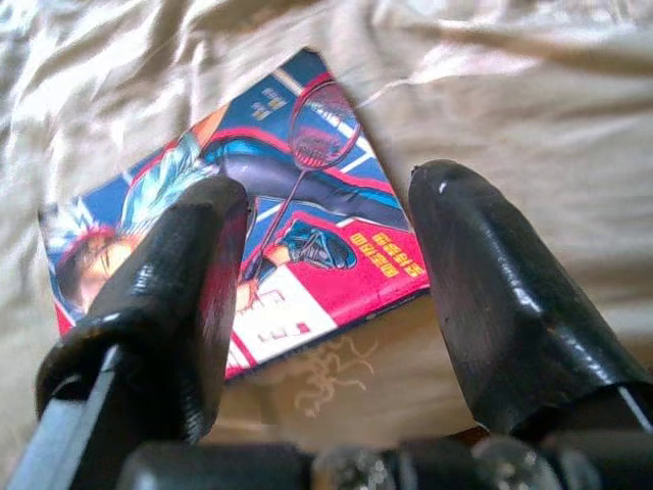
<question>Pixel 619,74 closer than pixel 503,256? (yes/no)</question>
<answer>No</answer>
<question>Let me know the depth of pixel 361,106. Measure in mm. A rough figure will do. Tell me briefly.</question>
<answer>That's 209 mm.</answer>
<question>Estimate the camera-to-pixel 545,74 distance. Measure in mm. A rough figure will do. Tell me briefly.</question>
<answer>180 mm or so.</answer>
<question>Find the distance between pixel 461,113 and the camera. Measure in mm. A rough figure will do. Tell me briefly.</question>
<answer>Roughly 190 mm.</answer>
